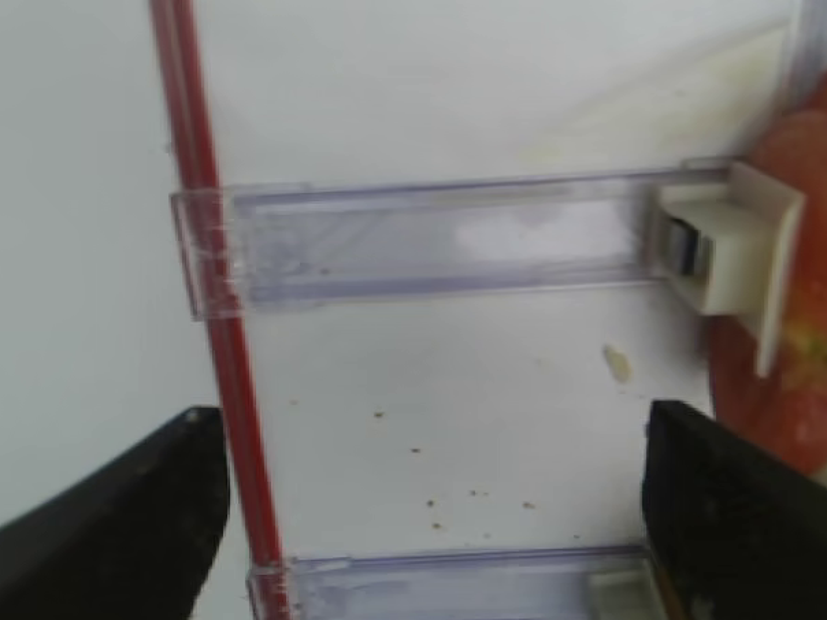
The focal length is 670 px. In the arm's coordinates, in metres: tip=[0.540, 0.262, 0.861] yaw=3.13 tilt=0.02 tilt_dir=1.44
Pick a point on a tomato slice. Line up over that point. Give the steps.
Tomato slice: pixel (807, 411)
Spot straight below the gripper: (433, 276)
Gap right in the picture ≈ 0.086 m
Gap up in the picture ≈ -0.013 m
Picture right, in the arm's axes = (cos(yaw), sin(yaw)) = (cos(3.13), sin(3.13)) = (-1.000, 0.012)
Picture up, in the arm's axes = (-sin(yaw), cos(yaw)) = (-0.012, -1.000)
Move = gap right × picture right + gap up × picture up = 0.086 × (-1.000, 0.012) + (-0.013) × (-0.012, -1.000) = (-0.086, 0.014) m
Goal = tip + move = (0.540, 0.262) + (-0.086, 0.014) = (0.454, 0.276) m
Distance to move = √((-0.086)² + 0.014²) = 0.087 m
Already lined up (within 0.02 m)? 0.087 ≥ 0.02, so no
